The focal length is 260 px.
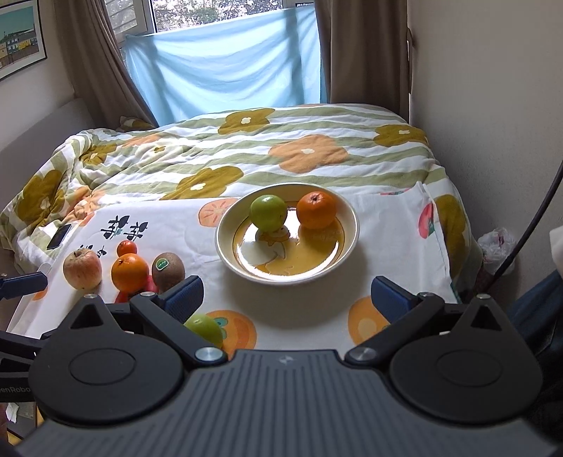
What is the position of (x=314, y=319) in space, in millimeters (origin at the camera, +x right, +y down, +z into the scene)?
(35, 121, 288)

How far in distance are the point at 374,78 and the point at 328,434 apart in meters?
1.615

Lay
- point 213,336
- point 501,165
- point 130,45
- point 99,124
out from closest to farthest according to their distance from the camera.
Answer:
1. point 213,336
2. point 501,165
3. point 130,45
4. point 99,124

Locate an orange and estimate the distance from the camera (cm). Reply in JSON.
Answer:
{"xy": [316, 210], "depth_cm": 36.5}

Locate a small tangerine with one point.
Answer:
(127,248)

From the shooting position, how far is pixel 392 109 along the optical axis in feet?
4.581

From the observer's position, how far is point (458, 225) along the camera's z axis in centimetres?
58.3

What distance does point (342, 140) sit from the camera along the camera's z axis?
1.001 m

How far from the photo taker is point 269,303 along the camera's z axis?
311 mm

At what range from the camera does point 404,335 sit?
0.064 m

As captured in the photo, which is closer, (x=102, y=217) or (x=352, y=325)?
(x=352, y=325)

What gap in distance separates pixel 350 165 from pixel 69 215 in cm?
117.9

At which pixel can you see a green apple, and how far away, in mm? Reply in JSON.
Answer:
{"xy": [268, 213], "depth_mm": 372}

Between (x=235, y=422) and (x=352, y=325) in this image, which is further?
(x=352, y=325)

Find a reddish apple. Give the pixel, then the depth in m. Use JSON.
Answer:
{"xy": [82, 269], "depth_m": 0.310}

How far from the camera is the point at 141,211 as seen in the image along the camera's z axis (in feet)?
1.612

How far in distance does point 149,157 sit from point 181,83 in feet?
2.429

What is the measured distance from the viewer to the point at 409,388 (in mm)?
41

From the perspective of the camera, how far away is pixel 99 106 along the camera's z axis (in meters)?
1.435

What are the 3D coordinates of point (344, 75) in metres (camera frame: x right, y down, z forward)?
(0.342, -0.804, 1.314)

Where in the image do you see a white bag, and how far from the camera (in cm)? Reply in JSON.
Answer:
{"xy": [500, 243], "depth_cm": 61.0}

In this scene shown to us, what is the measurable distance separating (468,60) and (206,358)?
3.648 feet

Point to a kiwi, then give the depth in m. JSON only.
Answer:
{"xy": [168, 271], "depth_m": 0.320}
